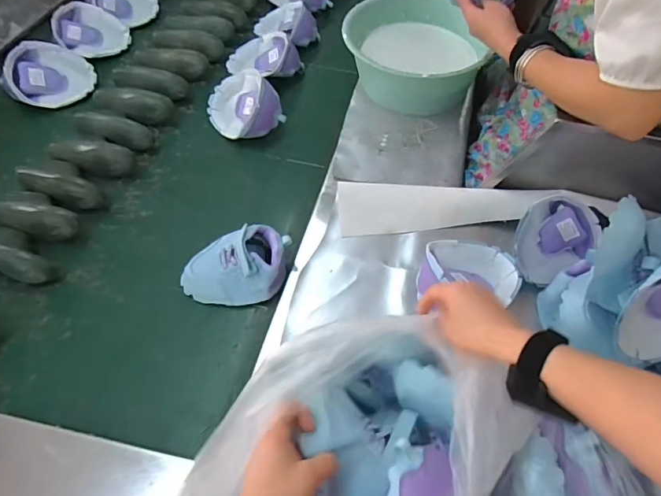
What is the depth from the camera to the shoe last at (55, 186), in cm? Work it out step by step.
Edges: (17, 168), (104, 205)
Real size across the line of sight ≈ 16.6 cm
Size in pixels = sqrt((104 - 17)^2 + (205 - 168)^2) = 95 px
Focal length ≈ 440 px
Distance from the camera = focal length * real size / size in pixels = 440 * 16.6 / 95 = 76.9 cm
